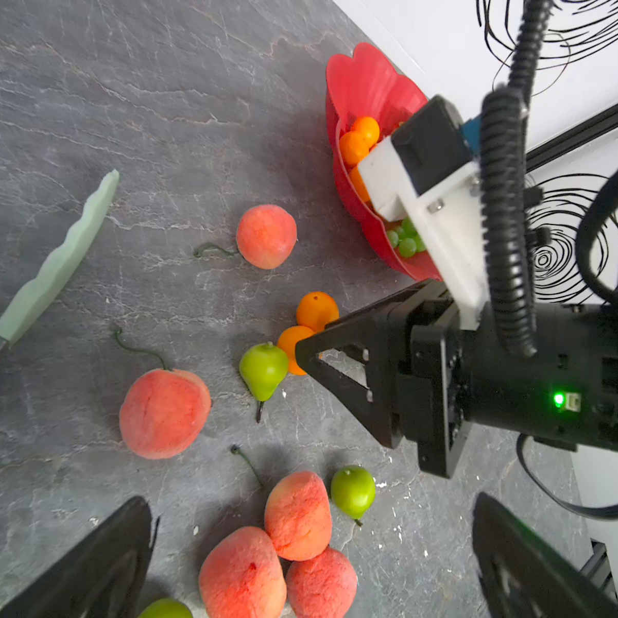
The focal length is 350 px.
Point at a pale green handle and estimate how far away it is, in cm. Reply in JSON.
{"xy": [40, 290], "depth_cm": 14.3}
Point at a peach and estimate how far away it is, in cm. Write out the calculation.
Position in the image: (297, 507)
Opposite edges: (264, 521), (330, 511)
Span in pixels = sqrt((330 - 264)^2 + (521 - 511)^2) = 67 px
True span ≈ 3.7 cm
Depth = focal length * true span / span in pixels = 350 * 3.7 / 67 = 19.3 cm
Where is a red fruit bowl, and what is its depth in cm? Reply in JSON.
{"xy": [366, 86], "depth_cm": 37.6}
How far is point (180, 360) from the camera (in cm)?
20.6
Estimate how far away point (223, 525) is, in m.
0.199
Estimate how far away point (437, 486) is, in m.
0.340
